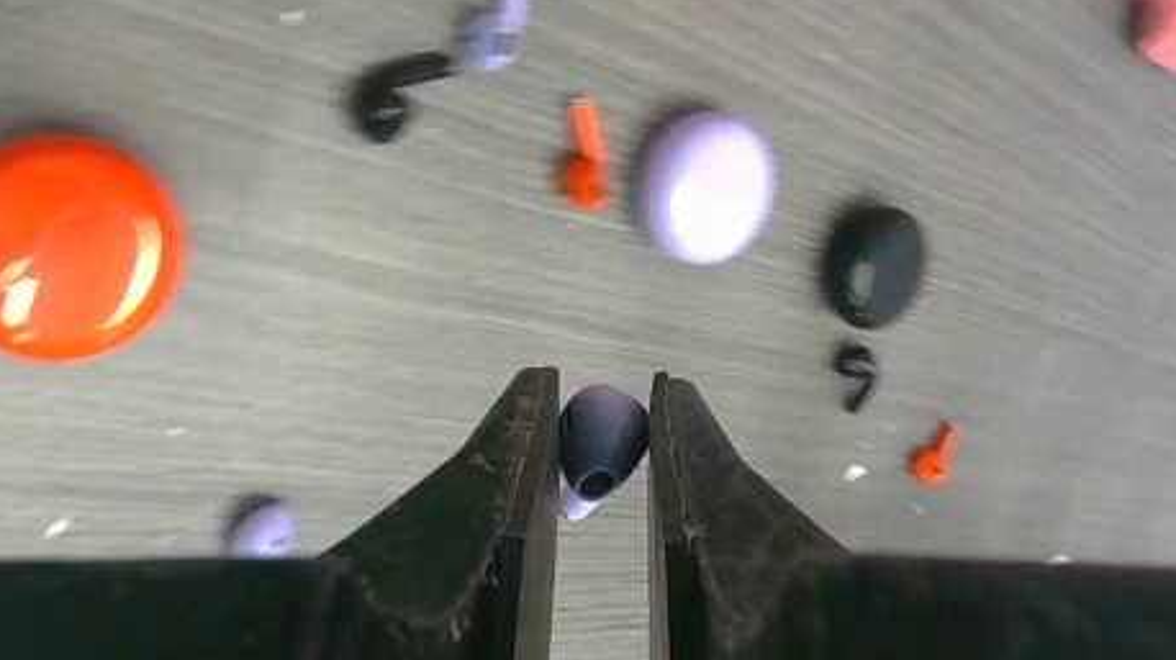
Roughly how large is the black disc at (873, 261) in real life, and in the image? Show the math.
Real size ≈ 4.8 cm
Edge pixels: (857, 327), (888, 205)
Size in the image = √((888 − 857)² + (327 − 205)²) = 126 px
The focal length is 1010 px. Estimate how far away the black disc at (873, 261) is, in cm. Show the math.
Depth = focal length × real size / size in the image = 1010 × 4.8 / 126 = 38.5 cm
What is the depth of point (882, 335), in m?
0.424
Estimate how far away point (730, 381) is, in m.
0.374
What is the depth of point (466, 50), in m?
0.273
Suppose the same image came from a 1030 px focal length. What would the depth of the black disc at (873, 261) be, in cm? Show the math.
Depth = focal length × real size / size in the image = 1030 × 4.8 / 126 = 39.2 cm
